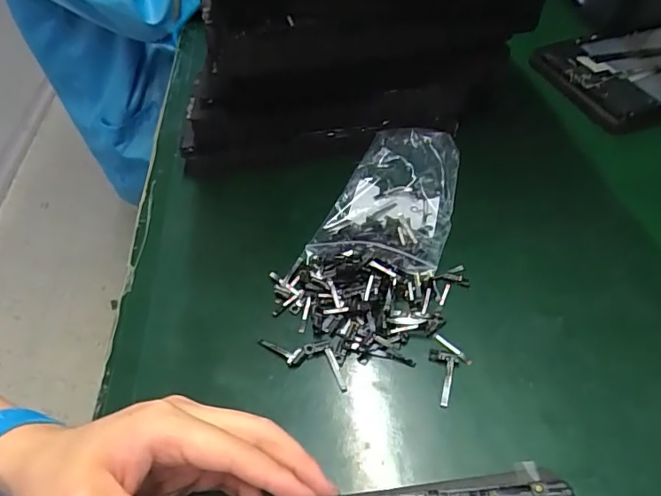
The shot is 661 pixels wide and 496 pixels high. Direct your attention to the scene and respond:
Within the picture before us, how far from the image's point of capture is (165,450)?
231 mm

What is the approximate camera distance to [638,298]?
1.089ft

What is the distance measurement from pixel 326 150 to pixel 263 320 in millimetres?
183

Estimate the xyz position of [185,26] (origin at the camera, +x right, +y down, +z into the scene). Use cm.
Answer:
(-20.6, -31.6, 71.6)

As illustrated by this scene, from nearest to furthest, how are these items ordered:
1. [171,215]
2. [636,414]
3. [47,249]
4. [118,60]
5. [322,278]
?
[636,414], [322,278], [171,215], [118,60], [47,249]

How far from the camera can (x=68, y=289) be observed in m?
1.382

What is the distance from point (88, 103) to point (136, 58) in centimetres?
14.7

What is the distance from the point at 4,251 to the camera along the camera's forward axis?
151.0 centimetres

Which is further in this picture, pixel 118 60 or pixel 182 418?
pixel 118 60

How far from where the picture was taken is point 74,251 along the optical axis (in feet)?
4.845

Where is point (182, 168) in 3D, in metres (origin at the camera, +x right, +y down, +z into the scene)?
(-0.135, -0.073, 0.461)

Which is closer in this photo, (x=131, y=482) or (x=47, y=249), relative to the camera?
(x=131, y=482)

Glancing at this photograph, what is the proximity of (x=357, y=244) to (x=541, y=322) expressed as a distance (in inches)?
5.22

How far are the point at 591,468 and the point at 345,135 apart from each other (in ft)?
1.028

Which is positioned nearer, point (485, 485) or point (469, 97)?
point (485, 485)

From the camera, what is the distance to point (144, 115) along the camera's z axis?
89.8cm

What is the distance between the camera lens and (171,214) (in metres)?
0.432

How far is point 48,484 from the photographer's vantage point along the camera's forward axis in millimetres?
221

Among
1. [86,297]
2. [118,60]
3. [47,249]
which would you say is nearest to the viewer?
[118,60]

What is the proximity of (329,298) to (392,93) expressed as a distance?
7.44 inches

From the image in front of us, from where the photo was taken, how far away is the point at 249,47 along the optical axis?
1.267 feet

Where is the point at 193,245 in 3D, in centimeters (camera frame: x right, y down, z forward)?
(-11.0, -0.2, 40.5)

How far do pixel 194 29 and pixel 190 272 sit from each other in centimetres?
47.9
